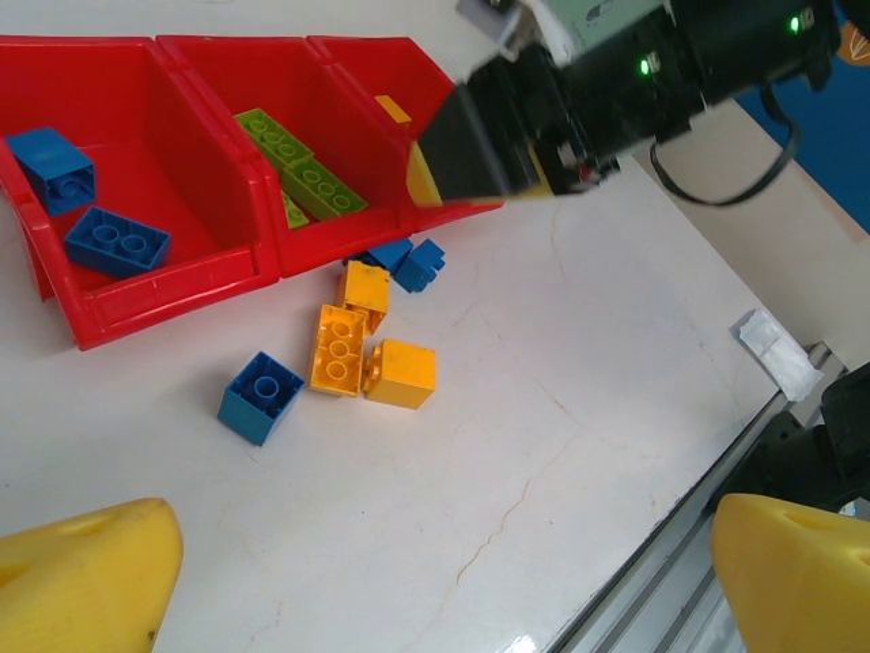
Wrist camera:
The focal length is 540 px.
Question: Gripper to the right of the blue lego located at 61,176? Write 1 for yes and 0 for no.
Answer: 1

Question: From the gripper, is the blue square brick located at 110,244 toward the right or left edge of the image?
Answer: left

